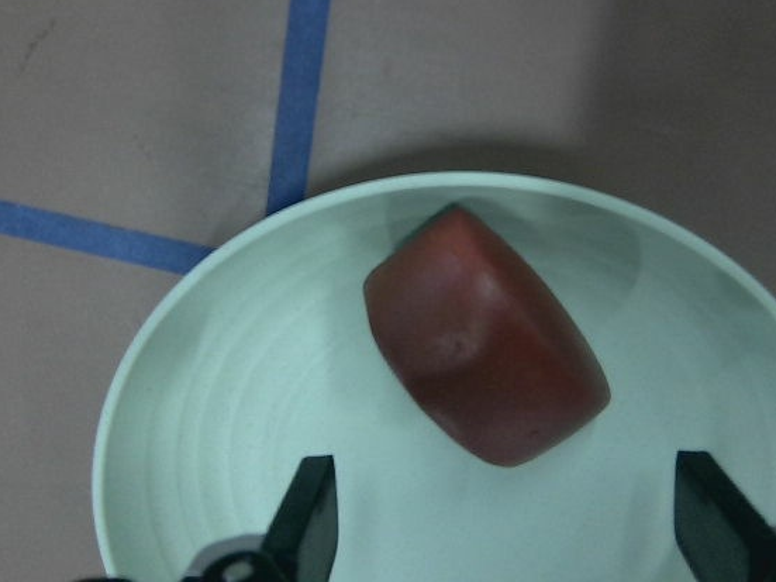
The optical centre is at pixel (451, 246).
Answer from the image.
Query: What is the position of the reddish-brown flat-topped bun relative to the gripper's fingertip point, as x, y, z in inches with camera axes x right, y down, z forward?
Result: (-0.3, -1.5, -0.8)
